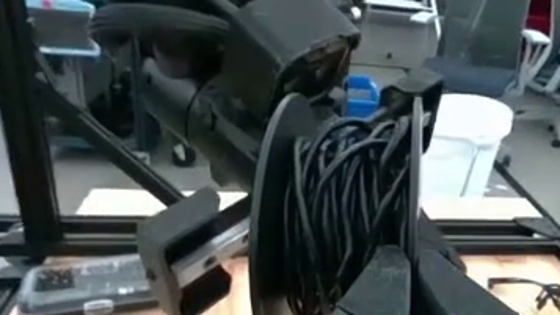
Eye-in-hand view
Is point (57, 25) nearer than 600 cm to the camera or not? yes
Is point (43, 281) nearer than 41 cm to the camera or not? no
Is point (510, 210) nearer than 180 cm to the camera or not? yes
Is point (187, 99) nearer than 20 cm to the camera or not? no
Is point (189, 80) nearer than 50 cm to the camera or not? yes
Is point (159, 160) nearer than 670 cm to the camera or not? yes
